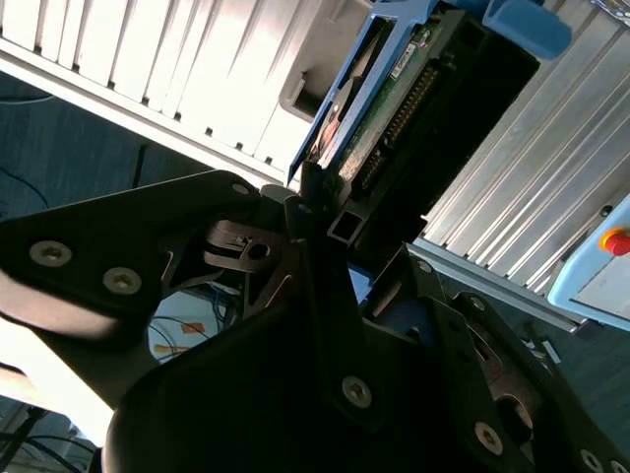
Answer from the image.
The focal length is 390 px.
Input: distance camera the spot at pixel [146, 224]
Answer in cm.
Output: about 8.6cm
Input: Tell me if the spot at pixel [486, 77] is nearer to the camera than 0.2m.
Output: yes
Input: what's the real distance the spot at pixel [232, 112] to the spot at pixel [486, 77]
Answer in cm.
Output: about 40.1cm
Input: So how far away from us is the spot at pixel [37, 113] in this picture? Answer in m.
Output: about 1.266m
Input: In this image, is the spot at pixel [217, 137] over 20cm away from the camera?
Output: yes
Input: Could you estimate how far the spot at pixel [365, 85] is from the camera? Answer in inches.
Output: about 5.8in
